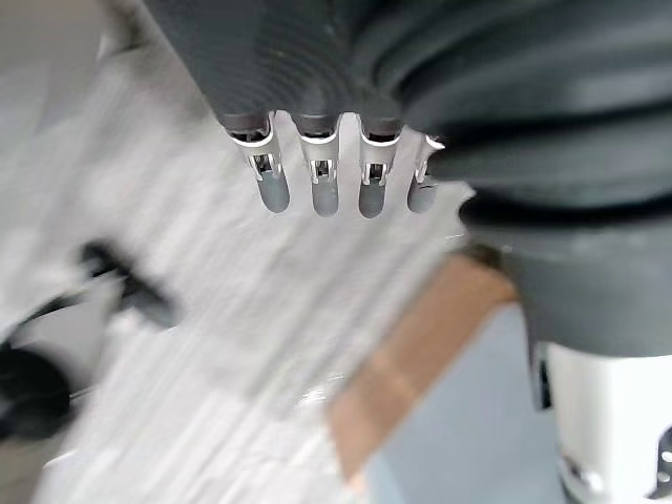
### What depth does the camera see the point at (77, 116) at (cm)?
43.4 cm

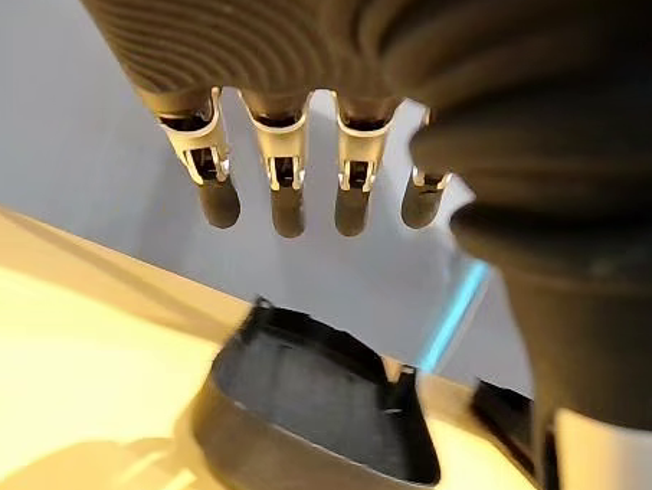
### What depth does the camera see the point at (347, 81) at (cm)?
8.4 cm

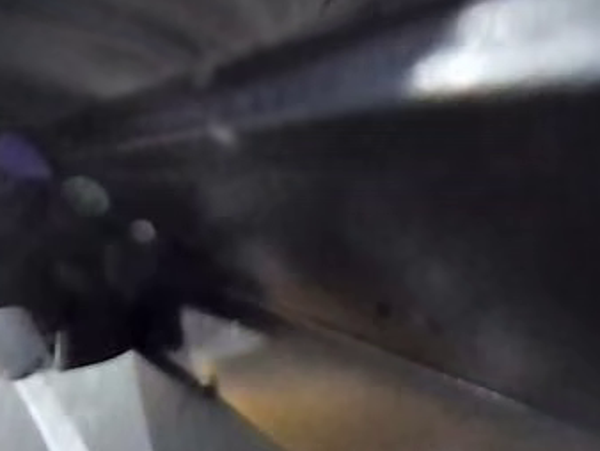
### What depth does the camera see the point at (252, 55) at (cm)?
4.9 cm

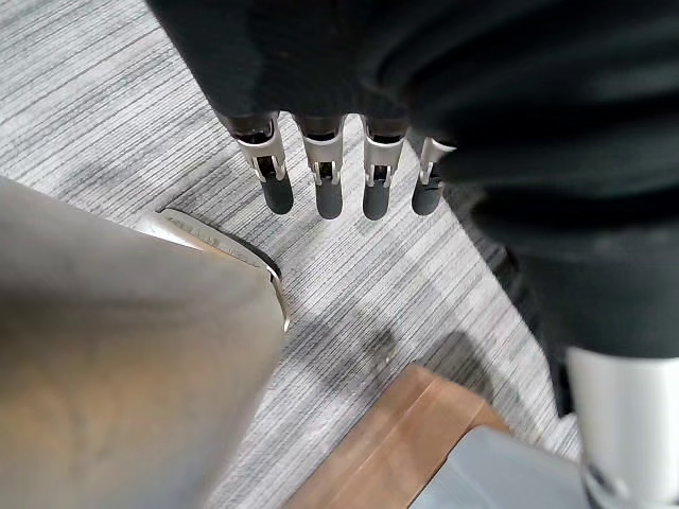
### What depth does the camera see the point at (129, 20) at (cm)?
40.5 cm

